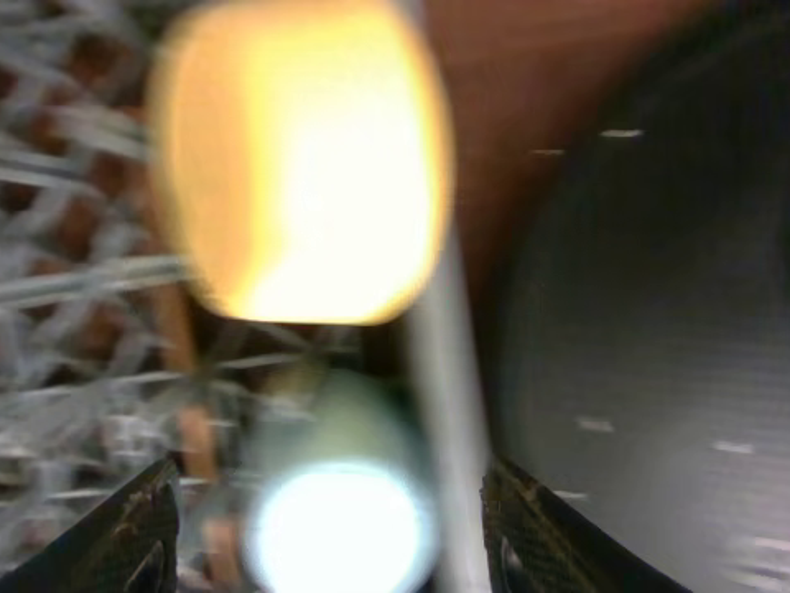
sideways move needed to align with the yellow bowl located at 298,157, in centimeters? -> left 1.0 cm
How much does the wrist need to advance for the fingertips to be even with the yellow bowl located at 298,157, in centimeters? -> around 7.8 cm
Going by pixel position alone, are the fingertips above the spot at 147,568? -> yes
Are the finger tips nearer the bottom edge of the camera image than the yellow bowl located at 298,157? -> yes
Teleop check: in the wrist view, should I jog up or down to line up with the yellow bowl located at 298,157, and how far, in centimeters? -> up 4.2 cm
